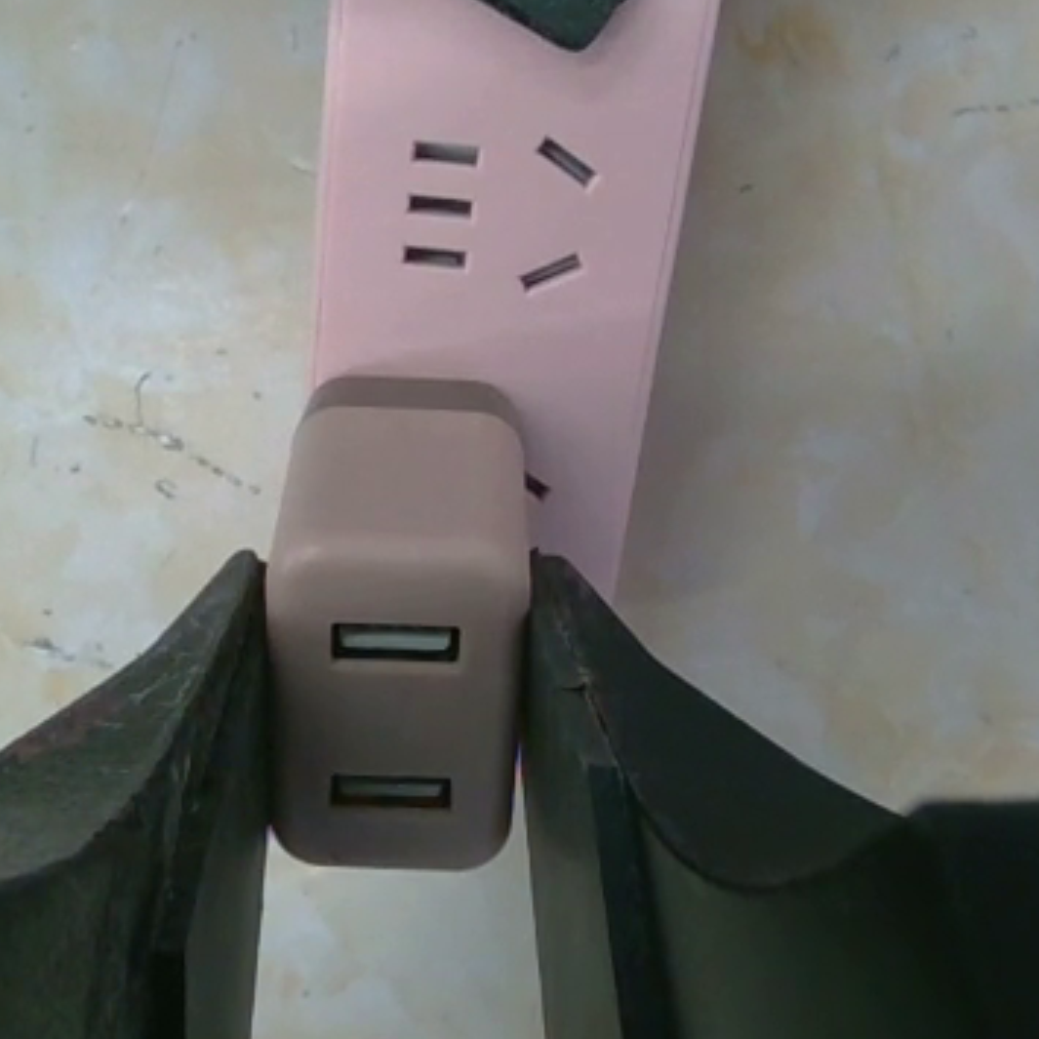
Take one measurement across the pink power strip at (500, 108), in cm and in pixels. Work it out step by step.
Real size ≈ 4.3 cm
Edges: (330, 78), (693, 142)
Apparent size = √((693 − 330)² + (142 − 78)²) = 369 px
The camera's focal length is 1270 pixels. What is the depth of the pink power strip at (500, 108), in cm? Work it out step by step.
Distance = focal length × real size ÷ apparent size = 1270 × 4.3 ÷ 369 = 14.8 cm
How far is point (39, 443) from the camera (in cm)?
21.3
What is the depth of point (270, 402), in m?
0.208
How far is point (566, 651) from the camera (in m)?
0.109
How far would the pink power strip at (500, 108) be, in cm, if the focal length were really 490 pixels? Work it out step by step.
Distance = focal length × real size ÷ apparent size = 490 × 4.3 ÷ 369 = 5.7 cm
